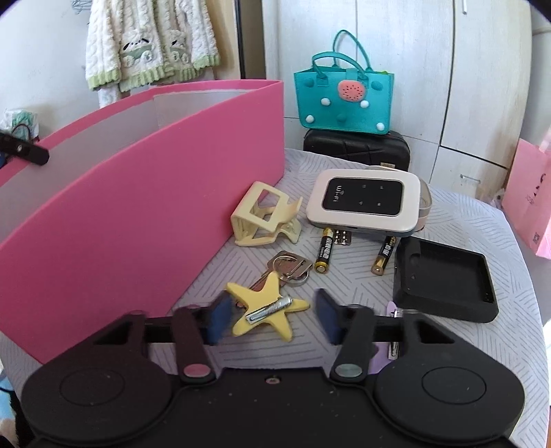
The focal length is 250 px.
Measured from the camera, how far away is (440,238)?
8.12 inches

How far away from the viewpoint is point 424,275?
160 mm

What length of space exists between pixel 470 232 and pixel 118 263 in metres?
0.299

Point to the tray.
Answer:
[445,279]

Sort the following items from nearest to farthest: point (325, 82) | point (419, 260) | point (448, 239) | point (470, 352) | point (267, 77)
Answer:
point (470, 352)
point (419, 260)
point (448, 239)
point (325, 82)
point (267, 77)

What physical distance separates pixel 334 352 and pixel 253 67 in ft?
4.064

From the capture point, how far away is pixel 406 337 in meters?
0.068

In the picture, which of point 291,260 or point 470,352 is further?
point 291,260

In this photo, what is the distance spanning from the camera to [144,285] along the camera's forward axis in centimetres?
13.1

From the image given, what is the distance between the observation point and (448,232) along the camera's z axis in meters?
0.212

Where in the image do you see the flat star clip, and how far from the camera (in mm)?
(266, 306), 147 mm

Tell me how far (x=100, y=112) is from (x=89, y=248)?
0.803ft

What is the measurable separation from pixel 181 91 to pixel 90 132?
0.411 ft

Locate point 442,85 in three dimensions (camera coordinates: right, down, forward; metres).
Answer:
(0.596, -0.536, 0.628)

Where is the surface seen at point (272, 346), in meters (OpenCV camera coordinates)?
(0.000, 0.064, 0.145)

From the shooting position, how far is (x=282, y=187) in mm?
270

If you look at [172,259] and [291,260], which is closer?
[172,259]

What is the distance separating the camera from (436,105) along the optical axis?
0.689 metres

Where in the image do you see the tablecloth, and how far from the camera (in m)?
(481,221), 0.221 m

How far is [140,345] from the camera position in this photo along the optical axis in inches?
2.52
